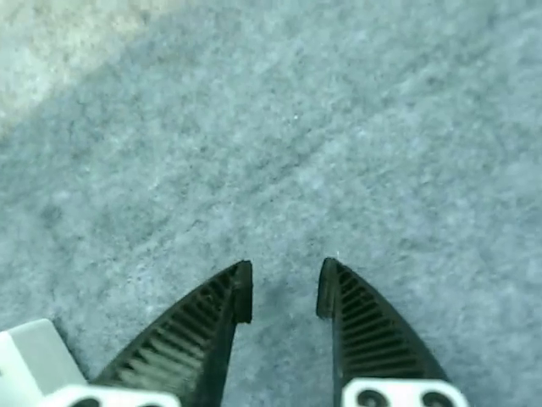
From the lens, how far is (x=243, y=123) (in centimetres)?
13.7

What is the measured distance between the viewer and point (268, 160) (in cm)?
13.5

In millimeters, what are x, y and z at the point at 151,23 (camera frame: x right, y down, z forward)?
(-50, -68, 145)

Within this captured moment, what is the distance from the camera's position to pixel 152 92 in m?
0.144

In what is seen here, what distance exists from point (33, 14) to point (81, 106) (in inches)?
1.82

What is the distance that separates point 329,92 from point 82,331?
0.128m

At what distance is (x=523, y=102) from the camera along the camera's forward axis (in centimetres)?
12.0

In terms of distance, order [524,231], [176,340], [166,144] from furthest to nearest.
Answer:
[166,144]
[524,231]
[176,340]

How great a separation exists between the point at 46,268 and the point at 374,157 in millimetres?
132

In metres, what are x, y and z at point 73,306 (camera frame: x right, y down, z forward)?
(-0.080, 0.039, 0.147)

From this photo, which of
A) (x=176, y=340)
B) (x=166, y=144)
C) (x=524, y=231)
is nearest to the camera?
(x=176, y=340)

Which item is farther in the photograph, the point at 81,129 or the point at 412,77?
the point at 81,129

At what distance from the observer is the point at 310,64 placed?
0.438 feet

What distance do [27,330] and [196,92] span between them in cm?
10.5

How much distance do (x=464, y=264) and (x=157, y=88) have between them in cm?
12.4

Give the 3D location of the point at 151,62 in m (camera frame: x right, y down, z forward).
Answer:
(-0.050, -0.053, 0.145)

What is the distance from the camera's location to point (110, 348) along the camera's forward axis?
144 millimetres

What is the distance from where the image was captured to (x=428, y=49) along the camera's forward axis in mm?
126

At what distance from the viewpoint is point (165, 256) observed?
0.141 metres

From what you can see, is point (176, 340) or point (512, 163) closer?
point (176, 340)

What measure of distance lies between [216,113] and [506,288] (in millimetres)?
113

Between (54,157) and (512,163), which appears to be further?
(54,157)

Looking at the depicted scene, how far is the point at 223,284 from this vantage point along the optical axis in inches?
4.40
